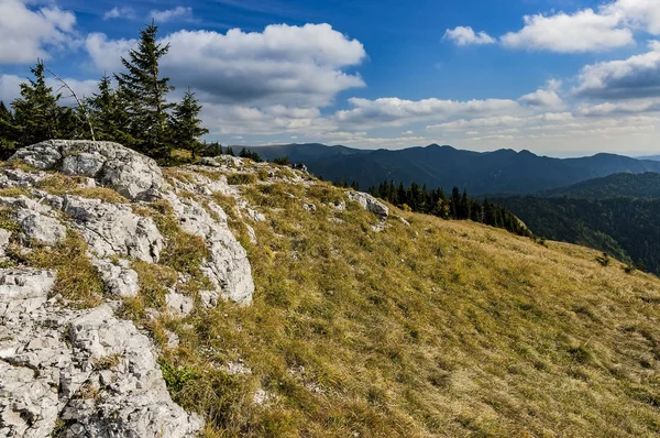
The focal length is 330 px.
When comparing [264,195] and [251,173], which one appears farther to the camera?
[251,173]

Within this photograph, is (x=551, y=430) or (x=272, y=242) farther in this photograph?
(x=272, y=242)

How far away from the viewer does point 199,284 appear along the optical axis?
1046 cm

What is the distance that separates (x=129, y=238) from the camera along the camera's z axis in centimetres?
1024

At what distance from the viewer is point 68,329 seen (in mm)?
6648

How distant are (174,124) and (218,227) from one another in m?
31.8

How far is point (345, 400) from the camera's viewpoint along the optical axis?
8734mm

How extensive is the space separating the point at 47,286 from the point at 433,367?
11.7m

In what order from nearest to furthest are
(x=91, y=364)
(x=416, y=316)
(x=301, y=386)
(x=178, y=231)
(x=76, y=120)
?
(x=91, y=364)
(x=301, y=386)
(x=178, y=231)
(x=416, y=316)
(x=76, y=120)

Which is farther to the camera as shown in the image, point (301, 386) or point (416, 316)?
point (416, 316)

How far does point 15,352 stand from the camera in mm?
5879

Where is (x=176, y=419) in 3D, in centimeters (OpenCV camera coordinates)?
(-284, 372, 608)

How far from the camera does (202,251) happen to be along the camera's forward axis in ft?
37.9

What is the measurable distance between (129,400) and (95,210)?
656 centimetres

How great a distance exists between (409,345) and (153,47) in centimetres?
3930

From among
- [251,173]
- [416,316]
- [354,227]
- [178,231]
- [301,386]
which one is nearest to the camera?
[301,386]

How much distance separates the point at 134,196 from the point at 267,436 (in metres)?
10.3

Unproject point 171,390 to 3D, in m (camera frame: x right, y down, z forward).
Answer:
(-3.32, 3.57, 6.85)

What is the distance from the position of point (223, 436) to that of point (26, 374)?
3620 mm

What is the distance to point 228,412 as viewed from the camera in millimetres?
6938

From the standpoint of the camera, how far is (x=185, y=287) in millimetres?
9953

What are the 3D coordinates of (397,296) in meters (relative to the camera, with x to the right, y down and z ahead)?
(3.30, 3.78, 16.00)

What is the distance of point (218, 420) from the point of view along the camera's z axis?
22.4ft
